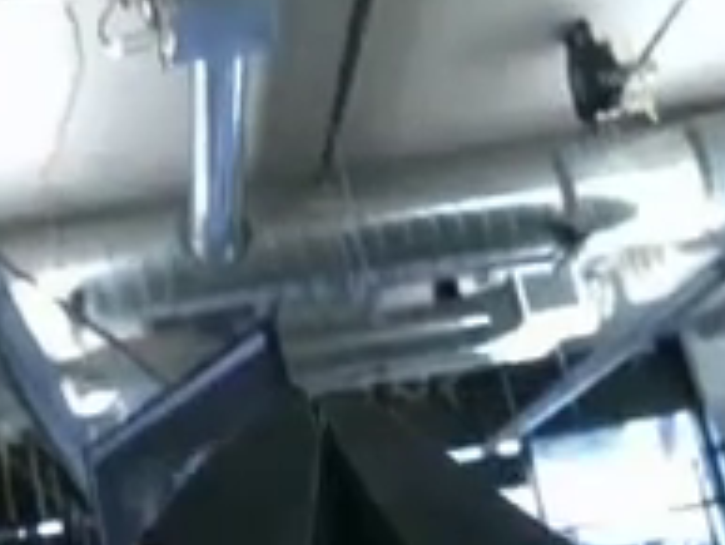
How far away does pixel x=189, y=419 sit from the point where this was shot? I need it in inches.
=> 51.7 in.
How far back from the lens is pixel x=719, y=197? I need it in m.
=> 3.314 m.
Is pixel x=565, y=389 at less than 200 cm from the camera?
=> No.
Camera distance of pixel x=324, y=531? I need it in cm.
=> 8.4 cm.
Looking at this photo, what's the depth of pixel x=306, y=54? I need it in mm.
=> 2631 mm.
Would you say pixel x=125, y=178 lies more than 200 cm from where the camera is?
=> Yes.
